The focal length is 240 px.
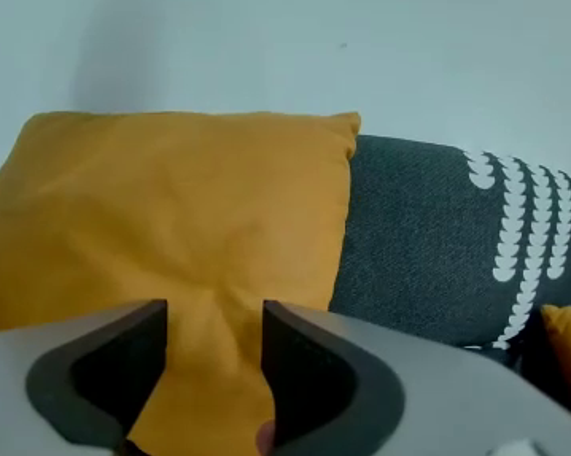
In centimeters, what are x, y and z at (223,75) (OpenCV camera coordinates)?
(-8.2, -22.3, 29.9)

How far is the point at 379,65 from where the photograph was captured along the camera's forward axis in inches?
11.29

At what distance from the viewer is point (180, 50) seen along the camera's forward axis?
0.279 metres

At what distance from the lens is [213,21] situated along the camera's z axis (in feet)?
0.851

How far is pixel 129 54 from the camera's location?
0.278 metres

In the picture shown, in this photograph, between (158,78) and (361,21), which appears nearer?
(361,21)

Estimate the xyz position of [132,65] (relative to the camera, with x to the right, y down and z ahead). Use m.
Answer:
(-0.245, -0.271, 0.287)

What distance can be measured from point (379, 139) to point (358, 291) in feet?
0.675

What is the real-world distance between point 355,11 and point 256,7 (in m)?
0.137

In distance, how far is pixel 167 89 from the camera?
1.012 ft

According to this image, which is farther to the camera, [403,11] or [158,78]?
[158,78]

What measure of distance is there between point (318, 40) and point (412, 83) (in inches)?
5.63

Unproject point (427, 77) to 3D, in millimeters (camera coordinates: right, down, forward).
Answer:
(210, -196, 289)

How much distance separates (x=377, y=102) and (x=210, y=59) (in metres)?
0.250

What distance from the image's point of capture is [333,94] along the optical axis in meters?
0.308

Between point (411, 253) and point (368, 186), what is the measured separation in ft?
0.342

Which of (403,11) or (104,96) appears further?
(104,96)

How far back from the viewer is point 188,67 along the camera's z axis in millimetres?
292

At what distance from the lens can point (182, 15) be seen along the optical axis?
0.826 ft

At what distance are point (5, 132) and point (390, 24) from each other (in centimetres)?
93.7

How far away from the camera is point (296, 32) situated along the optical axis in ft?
0.883
